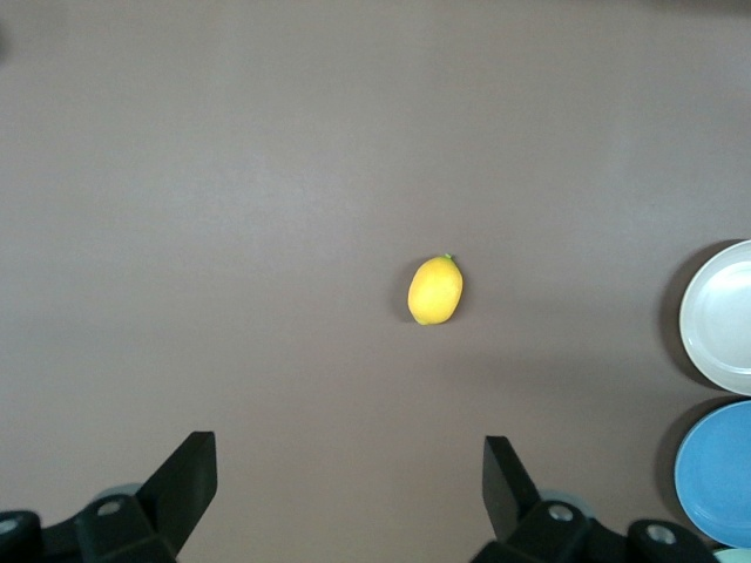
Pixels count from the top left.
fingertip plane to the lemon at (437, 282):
38.8 centimeters
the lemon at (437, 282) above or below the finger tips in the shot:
above
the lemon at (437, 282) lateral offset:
7.9 centimeters to the right
